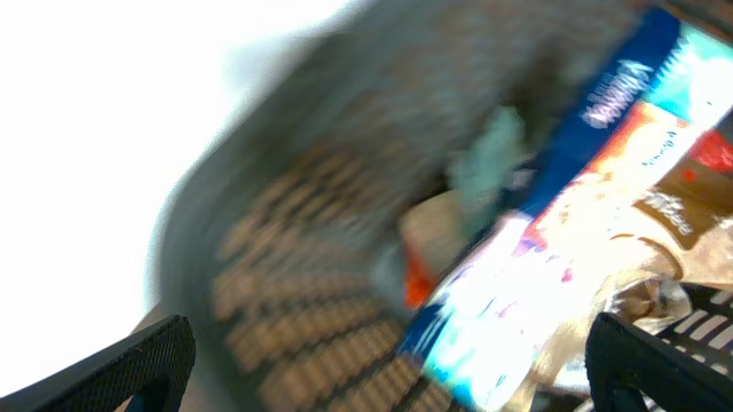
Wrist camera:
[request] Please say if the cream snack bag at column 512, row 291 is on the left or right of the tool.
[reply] right
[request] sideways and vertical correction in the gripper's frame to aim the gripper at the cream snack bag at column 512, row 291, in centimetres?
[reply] right 9.3, down 8.2
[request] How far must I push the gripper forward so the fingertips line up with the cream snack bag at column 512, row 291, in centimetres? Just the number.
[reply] 12.0
